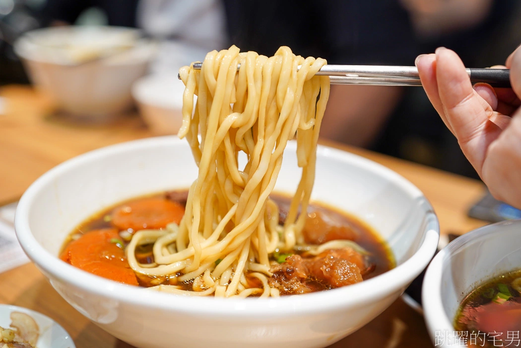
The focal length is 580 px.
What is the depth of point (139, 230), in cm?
39.9
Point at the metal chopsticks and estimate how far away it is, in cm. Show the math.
Location: (396, 75)
Edges: (193, 65), (508, 78)
Apparent span = √((508 − 193)² + (78 − 65)²) = 315 px
Real span ≈ 17.2 cm
Distance = focal length × real span ÷ apparent span = 580 × 17.2 ÷ 315 = 31.7 cm
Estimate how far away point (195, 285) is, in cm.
33.7
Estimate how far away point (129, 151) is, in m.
0.426
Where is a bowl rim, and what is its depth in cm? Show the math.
Location: (227, 304)
Edges: (21, 242), (424, 267)
Apparent span = √((424 − 21)² + (267 − 242)²) = 404 px
Real span ≈ 18.7 cm
Distance = focal length × real span ÷ apparent span = 580 × 18.7 ÷ 404 = 26.8 cm
